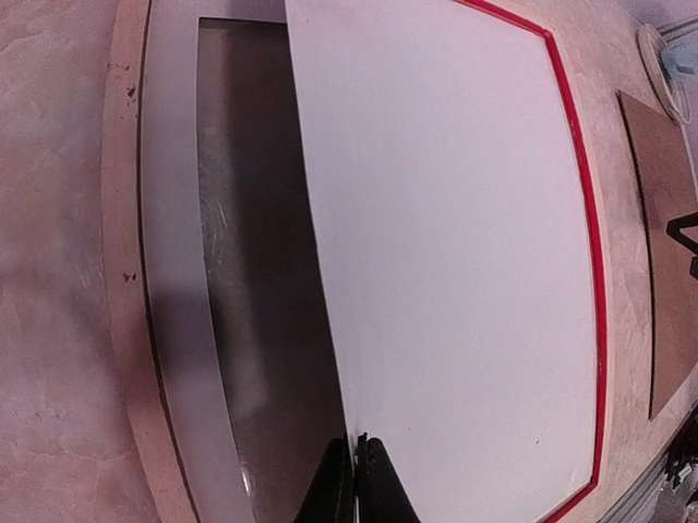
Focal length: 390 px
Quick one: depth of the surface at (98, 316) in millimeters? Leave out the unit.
137
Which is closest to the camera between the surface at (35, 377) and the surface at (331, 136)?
surface at (35, 377)
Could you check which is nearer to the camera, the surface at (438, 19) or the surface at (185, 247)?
surface at (185, 247)
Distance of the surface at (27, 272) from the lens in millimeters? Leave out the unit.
123
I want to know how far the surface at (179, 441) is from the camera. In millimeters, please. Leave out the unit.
142
